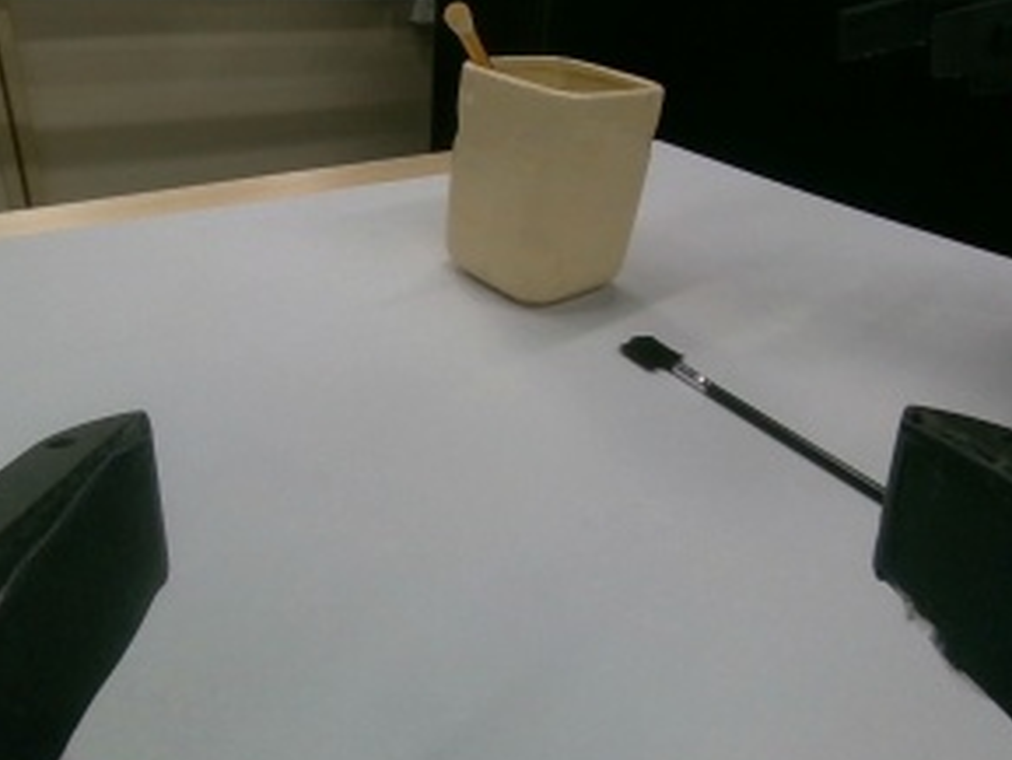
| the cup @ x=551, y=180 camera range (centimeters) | 36.0 |
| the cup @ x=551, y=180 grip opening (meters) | 0.098 |
